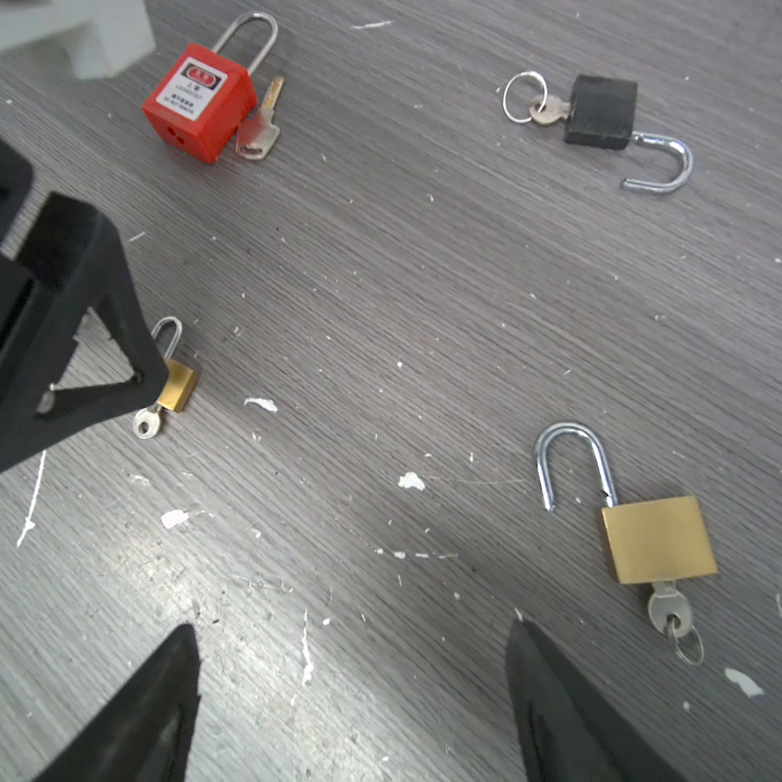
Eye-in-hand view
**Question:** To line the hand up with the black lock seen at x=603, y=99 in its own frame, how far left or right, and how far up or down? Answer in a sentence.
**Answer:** Aligning the claw with the black lock seen at x=603, y=99 in the tool frame takes 12.3 cm to the right and 11.2 cm up.

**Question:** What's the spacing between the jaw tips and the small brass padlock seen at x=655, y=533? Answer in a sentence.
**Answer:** The small brass padlock seen at x=655, y=533 sits 13.6 cm from the gripper's fingertips.

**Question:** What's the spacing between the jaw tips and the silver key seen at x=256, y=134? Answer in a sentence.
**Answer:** The silver key seen at x=256, y=134 sits 24.0 cm from the gripper's fingertips.

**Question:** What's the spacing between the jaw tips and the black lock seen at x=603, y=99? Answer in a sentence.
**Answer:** The black lock seen at x=603, y=99 sits 25.1 cm from the gripper's fingertips.

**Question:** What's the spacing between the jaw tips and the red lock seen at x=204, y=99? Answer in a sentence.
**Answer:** The red lock seen at x=204, y=99 sits 24.5 cm from the gripper's fingertips.

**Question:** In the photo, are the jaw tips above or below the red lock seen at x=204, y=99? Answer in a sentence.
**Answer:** The jaw tips appear below the red lock seen at x=204, y=99 in the photo.

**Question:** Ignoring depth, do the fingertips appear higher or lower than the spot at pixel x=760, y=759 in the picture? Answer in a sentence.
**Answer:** The fingertips are higher in the picture.

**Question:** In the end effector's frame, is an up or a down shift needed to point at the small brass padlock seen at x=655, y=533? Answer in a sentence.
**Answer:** For pointing at the small brass padlock seen at x=655, y=533, the required vertical shift in gripper coordinates is down.

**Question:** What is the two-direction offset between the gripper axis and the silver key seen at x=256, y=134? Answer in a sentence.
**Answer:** To center the silver key seen at x=256, y=134 on the tool axis, the gripper moves 5.1 cm to the left and 9.9 cm up.

